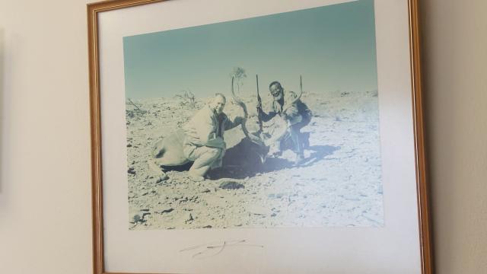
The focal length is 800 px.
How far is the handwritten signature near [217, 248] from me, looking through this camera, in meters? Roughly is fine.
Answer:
I'd estimate 1.05 m.
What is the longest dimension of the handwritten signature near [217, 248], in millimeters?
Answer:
It measures roughly 110 mm.
